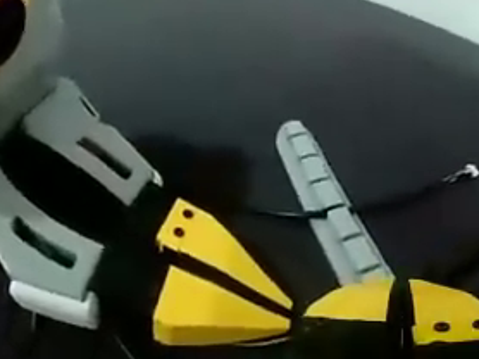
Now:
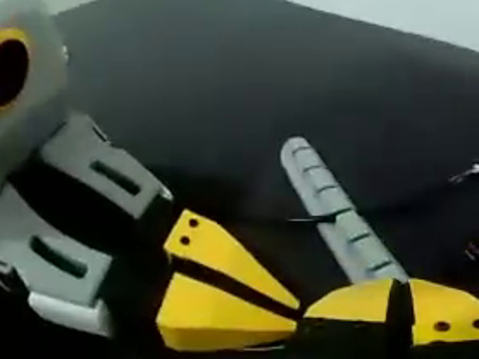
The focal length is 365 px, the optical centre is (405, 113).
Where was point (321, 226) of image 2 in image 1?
[313, 222]
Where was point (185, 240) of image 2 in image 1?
[179, 232]
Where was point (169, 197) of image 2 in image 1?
[160, 183]
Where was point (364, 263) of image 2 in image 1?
[354, 264]
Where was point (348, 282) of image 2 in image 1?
[338, 283]
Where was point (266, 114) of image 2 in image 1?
[257, 93]
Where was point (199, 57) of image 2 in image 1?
[188, 23]
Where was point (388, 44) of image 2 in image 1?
[383, 24]
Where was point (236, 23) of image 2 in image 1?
out of view
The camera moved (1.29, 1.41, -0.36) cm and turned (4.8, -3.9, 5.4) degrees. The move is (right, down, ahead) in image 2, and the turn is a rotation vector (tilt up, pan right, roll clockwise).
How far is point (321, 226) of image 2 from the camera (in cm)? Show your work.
In image 1: (313, 222)
Lens distortion: too large to triangulate
Estimated depth: about 15.8 cm
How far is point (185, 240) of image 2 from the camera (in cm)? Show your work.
In image 1: (179, 232)
Lens distortion: too large to triangulate
Estimated depth: about 11.0 cm
